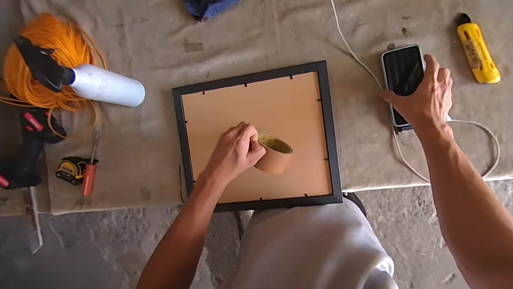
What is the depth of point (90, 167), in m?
0.60
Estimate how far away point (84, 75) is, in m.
0.43
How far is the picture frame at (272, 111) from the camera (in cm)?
52.5
